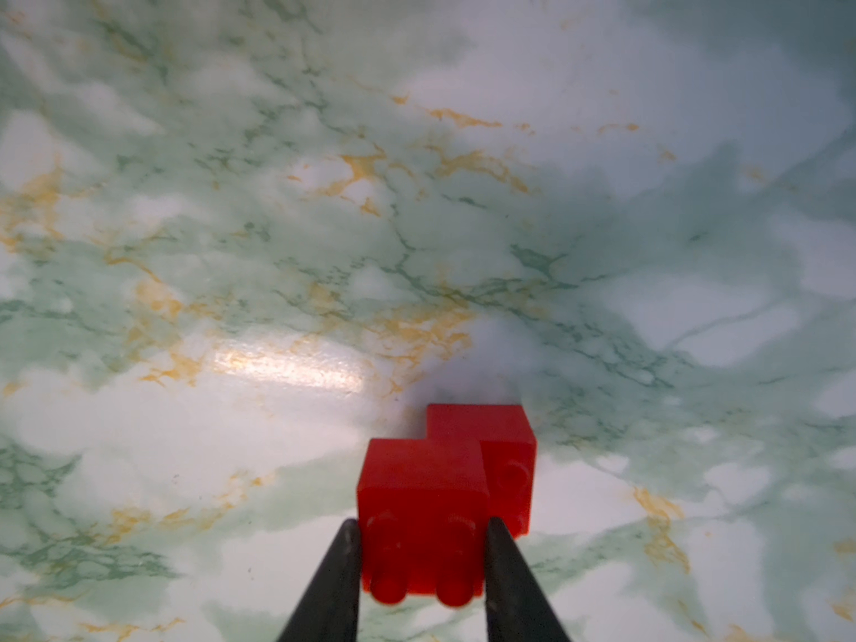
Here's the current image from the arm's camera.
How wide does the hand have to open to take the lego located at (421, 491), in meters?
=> 0.029
